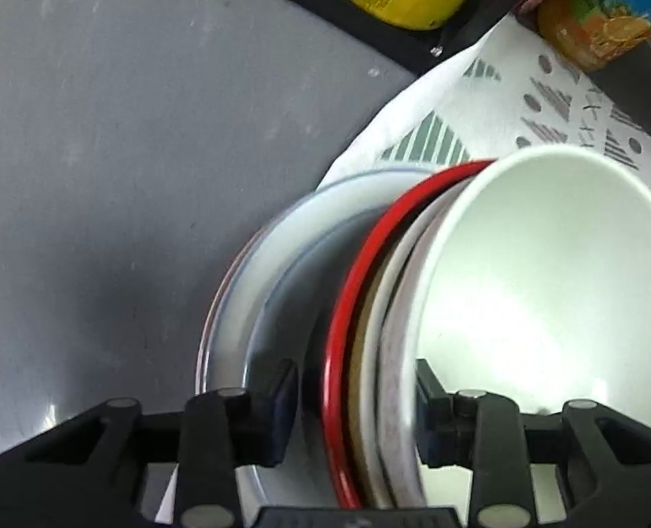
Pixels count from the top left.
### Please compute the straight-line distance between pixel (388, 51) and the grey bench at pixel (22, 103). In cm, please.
approx. 22.0 centimetres

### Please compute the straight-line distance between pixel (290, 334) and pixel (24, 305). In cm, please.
approx. 12.3 centimetres

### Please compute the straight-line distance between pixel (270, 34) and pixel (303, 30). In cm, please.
approx. 2.2 centimetres

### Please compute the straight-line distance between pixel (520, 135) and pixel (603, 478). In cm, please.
approx. 31.4 centimetres

